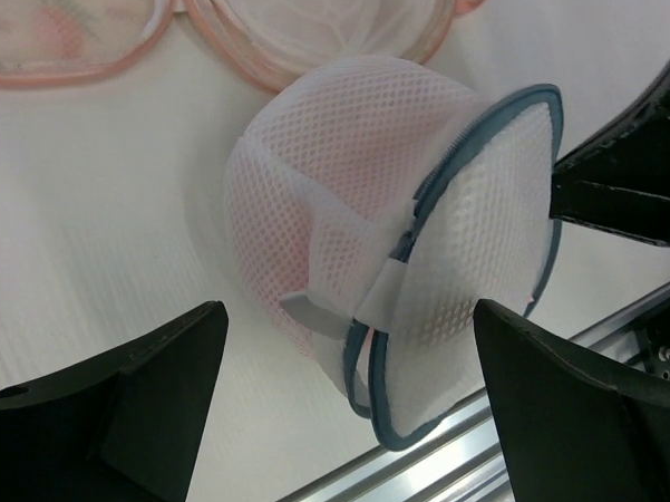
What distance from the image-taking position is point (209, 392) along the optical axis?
13.3cm

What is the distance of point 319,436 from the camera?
0.893 ft

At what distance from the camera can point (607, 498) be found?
7.1 cm

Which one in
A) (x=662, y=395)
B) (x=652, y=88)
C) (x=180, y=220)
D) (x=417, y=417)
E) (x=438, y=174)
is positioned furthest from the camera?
(x=180, y=220)

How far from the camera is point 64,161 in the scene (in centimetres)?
22.8

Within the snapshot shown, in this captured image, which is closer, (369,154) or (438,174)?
(438,174)

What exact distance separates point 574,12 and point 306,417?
36.8 centimetres

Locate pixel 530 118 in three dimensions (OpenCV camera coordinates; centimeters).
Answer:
(6.6, -4.5, 14.5)

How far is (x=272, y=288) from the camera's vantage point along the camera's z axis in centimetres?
17.9

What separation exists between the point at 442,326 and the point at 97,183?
0.637 feet

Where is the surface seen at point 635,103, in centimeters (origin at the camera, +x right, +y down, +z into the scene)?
(14.3, -7.0, 20.1)

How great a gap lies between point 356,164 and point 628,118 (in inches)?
5.36

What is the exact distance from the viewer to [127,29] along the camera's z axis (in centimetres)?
23.6

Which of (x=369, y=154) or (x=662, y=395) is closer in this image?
(x=662, y=395)

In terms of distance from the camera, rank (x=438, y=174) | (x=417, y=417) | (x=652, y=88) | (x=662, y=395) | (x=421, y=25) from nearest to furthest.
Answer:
(x=662, y=395)
(x=438, y=174)
(x=417, y=417)
(x=652, y=88)
(x=421, y=25)

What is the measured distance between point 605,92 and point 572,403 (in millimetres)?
362

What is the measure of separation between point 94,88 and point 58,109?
2.1cm

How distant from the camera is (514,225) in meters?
0.15

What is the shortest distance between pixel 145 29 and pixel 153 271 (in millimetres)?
130

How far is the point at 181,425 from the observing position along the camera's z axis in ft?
0.37

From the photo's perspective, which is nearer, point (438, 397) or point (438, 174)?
point (438, 174)

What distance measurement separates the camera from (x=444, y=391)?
0.16 meters

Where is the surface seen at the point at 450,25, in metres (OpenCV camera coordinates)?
(0.081, -0.158, 0.303)
